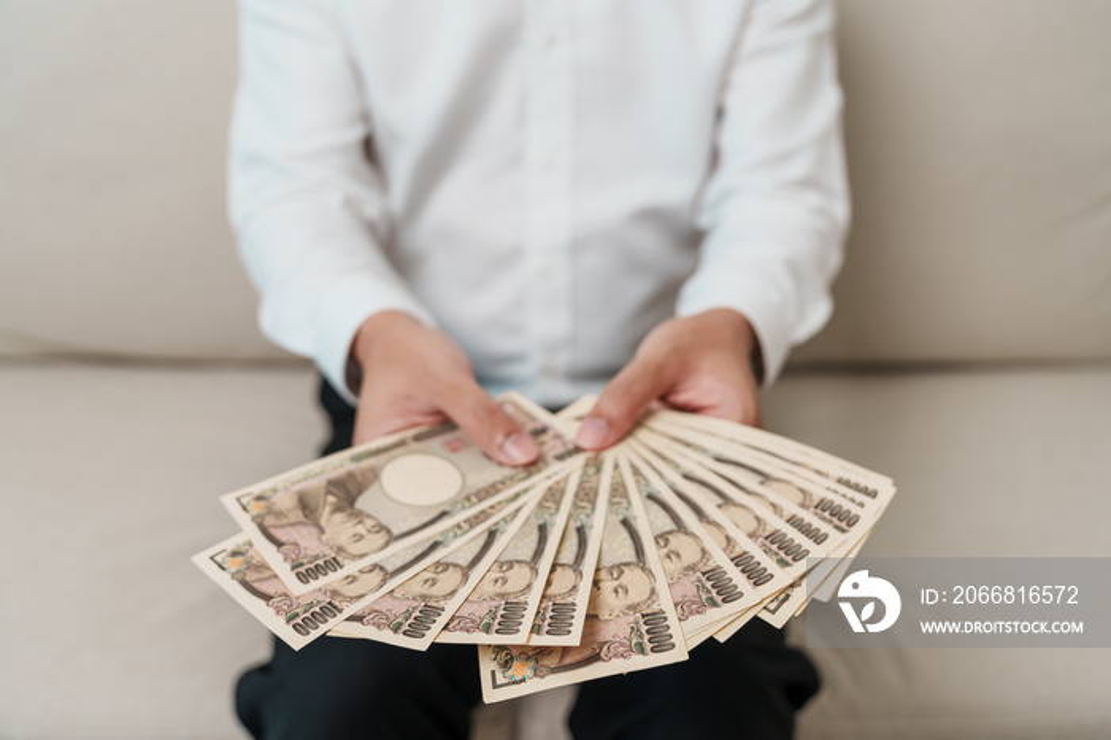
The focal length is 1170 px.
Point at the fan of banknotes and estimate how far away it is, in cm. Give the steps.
Pixel: (546, 542)
Endpoints: (194, 561), (875, 523)
Apparent span = √((875 - 194)² + (561 - 523)²) = 682 px
Real span ≈ 30.0 cm
Depth = focal length · real span / apparent span = 1170 · 30.0 / 682 = 51.5 cm
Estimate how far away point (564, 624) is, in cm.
47.3
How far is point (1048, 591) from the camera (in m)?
0.646
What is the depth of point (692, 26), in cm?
67.9
